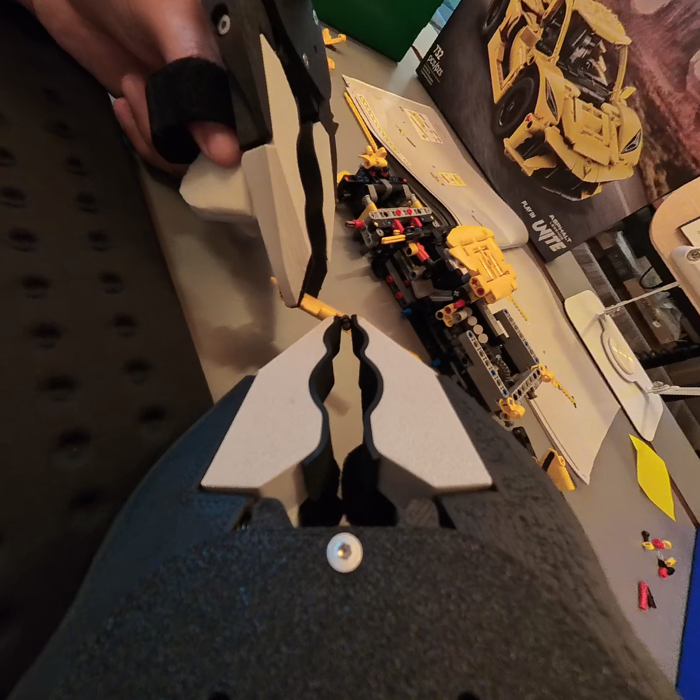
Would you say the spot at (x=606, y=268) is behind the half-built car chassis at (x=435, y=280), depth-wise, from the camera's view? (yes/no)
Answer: yes
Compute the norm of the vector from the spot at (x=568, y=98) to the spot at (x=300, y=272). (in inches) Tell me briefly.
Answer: From the spot at (x=568, y=98) to the spot at (x=300, y=272) it is 19.2 in.
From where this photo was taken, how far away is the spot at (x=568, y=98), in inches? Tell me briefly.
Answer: Relative to the camera, the spot at (x=568, y=98) sits at a depth of 15.0 in.
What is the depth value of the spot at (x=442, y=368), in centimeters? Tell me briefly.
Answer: From where the picture was taken, the spot at (x=442, y=368) is about 24.3 cm away.
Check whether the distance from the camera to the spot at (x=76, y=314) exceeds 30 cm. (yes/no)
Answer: no
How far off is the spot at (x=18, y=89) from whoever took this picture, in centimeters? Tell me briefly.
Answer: The spot at (x=18, y=89) lies at roughly 13.9 cm from the camera.
